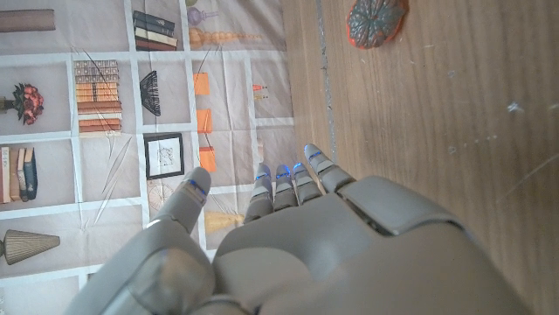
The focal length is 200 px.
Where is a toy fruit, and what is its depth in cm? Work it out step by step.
Position in the image: (376, 20)
Endpoints: (347, 24), (401, 24)
Apparent size = 401 − 347 = 54 px
Actual size ≈ 4.1 cm
Distance from the camera = focal length × actual size / apparent size = 200 × 4.1 / 54 = 15.2 cm
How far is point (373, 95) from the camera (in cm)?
20.3
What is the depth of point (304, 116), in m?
0.458
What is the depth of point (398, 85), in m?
0.167
